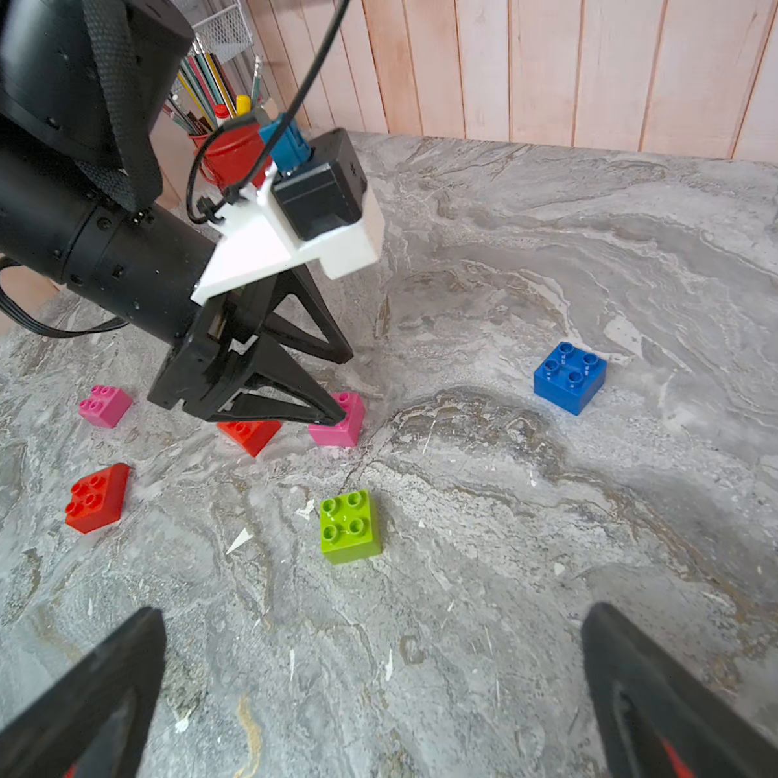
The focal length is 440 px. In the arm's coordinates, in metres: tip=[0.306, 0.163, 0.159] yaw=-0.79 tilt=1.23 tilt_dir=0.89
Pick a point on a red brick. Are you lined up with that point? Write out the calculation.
Red brick: at (247, 436)
Where the gripper would land, going straight down: (473, 729)
Gap right in the picture ≈ -0.146 m
Gap up in the picture ≈ 0.170 m
Picture right, in the arm's axes = (cos(yaw), sin(yaw)) = (cos(-0.79), sin(-0.79)) = (0.704, -0.710)
Picture up, in the arm's axes = (-sin(yaw), cos(yaw)) = (0.710, 0.704)
Move = gap right × picture right + gap up × picture up = -0.146 × (0.704, -0.710) + 0.170 × (0.710, 0.704) = (0.018, 0.223) m
New position = tip + move = (0.306, 0.163) + (0.018, 0.223) = (0.324, 0.386) m
Distance to move = √(0.018² + 0.223²) = 0.224 m
Lined up (within 0.02 m)? 0.224 ≥ 0.02, so no
